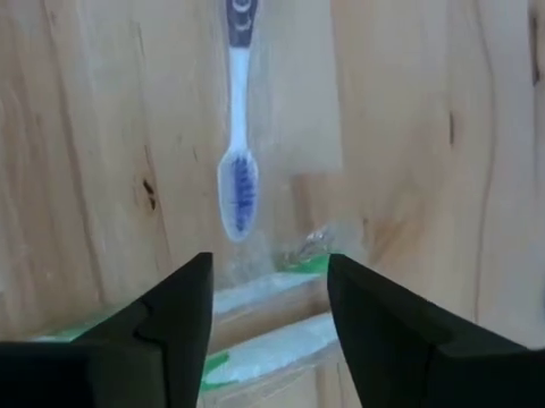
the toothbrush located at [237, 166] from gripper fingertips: 4 cm
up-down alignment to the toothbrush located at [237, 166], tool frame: 2 cm up
